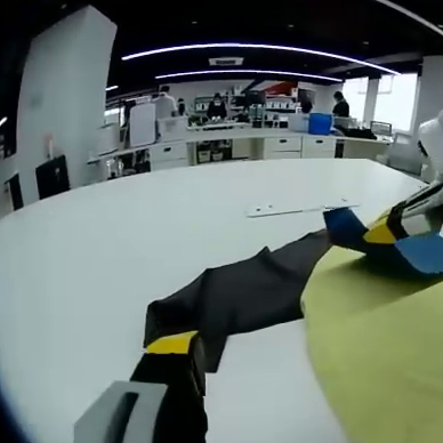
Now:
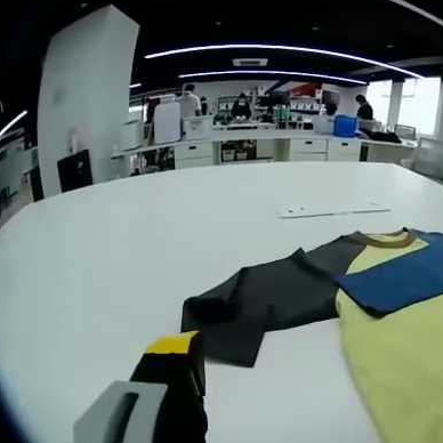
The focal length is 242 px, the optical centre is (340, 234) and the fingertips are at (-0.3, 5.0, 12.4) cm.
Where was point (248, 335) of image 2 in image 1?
[211, 338]
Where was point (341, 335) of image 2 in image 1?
[307, 336]
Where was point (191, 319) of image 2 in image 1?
[154, 323]
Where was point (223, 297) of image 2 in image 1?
[186, 300]
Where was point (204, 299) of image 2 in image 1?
[168, 302]
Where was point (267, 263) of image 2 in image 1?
[232, 263]
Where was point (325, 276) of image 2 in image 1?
[291, 276]
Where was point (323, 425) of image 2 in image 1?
[290, 433]
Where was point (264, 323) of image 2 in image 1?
[228, 326]
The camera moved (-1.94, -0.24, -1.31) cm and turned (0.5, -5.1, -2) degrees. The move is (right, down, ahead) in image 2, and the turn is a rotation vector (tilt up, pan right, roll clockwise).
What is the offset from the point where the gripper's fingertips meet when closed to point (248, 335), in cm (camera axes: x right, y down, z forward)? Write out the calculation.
Match in image 1: (211, 338)
Lens distortion: too large to triangulate
Depth by eye ≈ 23.8 cm
Right of the camera ≈ -10.3 cm
Down from the camera ≈ 11.1 cm
From the fingertips = (right, down, depth) - fingertips = (-10.3, 11.1, 23.8) - (-0.3, 5.0, 12.4) = (-10.0, 6.1, 11.4) cm
Between the fingers? no
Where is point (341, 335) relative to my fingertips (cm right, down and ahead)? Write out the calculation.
Match in image 1: (307, 336)
Lens distortion: too large to triangulate
Depth by eye ≈ 26.0 cm
Right of the camera ≈ 0.1 cm
Down from the camera ≈ 11.5 cm
From the fingertips = (right, down, depth) - fingertips = (0.1, 11.5, 26.0) - (-0.3, 5.0, 12.4) = (0.4, 6.5, 13.6) cm
Between the fingers? no
